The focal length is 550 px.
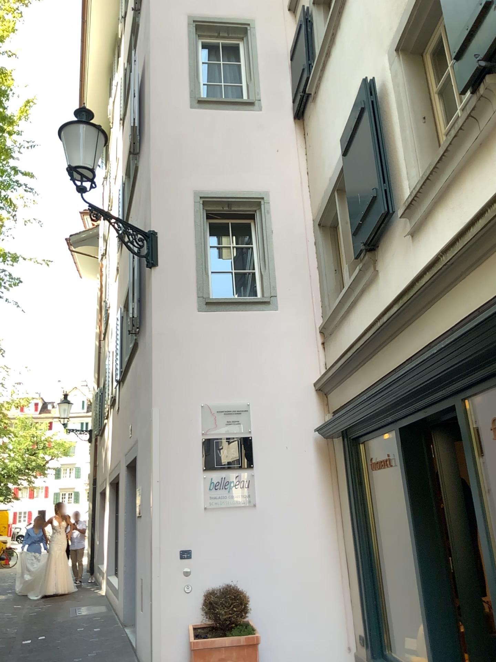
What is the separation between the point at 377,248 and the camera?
4113 mm

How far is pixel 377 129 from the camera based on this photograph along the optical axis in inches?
158

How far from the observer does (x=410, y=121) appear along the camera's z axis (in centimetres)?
369

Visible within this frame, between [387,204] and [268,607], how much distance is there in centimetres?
340

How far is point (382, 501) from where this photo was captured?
181 inches

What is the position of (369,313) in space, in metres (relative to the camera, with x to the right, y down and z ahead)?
(0.93, -0.12, 4.23)

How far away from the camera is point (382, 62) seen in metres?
4.02

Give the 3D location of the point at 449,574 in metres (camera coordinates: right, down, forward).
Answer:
(1.37, 1.67, 3.76)

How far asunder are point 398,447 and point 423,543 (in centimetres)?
67

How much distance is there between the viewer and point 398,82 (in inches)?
151

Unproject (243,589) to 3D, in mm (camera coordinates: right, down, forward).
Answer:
(-52, 2190, 4637)

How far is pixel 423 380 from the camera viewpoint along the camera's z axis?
121 inches

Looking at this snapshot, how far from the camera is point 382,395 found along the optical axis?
11.6 feet

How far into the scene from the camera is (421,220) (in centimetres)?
334

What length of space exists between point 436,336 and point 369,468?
6.88ft
